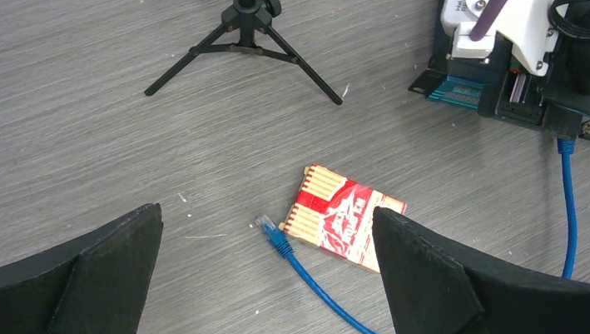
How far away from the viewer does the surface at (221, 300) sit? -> It's 300mm away.
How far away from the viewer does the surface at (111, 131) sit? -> It's 323mm away.
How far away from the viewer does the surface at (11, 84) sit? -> It's 322mm away.
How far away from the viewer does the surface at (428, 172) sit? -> It's 352mm away.
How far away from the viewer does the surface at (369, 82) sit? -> It's 370mm away.
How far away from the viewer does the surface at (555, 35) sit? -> It's 231mm away.
